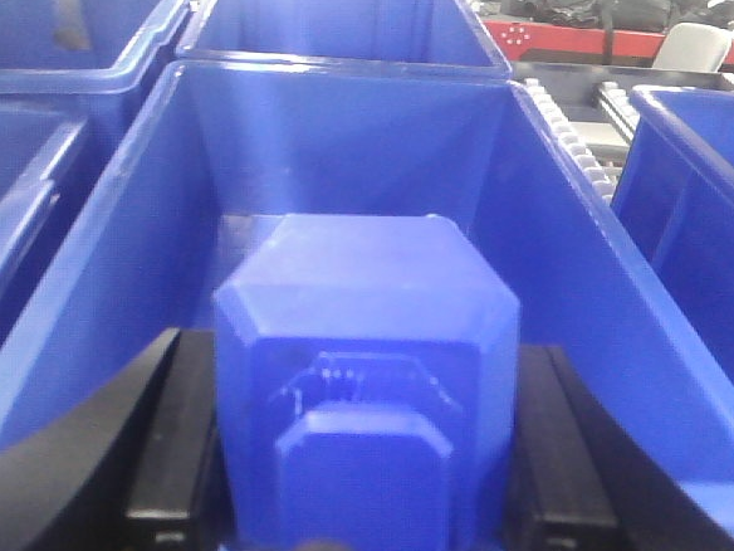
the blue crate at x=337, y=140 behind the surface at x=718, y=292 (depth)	12.3 cm
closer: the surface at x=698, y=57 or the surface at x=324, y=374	the surface at x=324, y=374
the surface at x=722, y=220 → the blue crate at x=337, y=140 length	34.9 cm
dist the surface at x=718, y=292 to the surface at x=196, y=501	52.5 cm
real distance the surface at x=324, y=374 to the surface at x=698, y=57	232.9 cm
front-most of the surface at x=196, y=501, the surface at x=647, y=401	the surface at x=196, y=501
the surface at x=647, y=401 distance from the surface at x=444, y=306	32.1 cm
